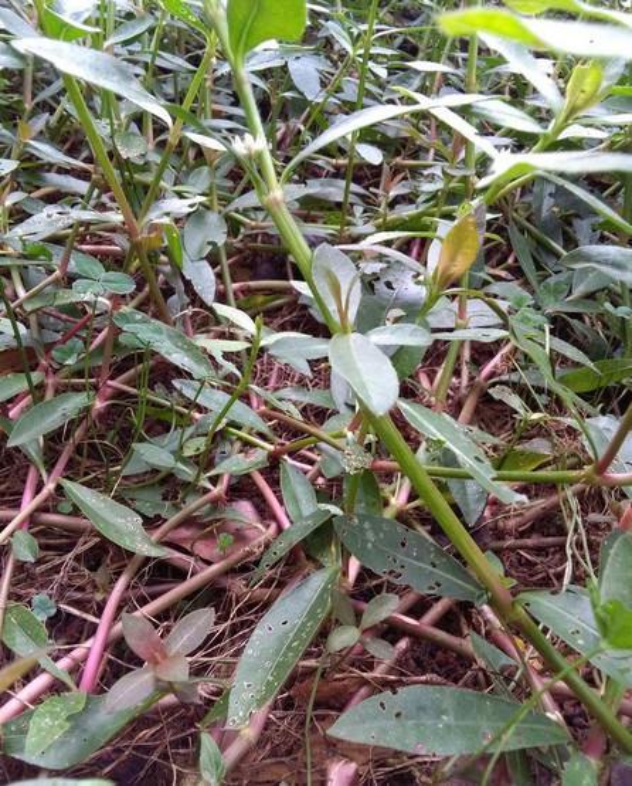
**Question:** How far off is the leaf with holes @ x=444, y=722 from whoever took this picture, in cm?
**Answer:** 35.9

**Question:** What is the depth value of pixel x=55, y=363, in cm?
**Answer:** 50.5

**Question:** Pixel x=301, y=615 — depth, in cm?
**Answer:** 39.4

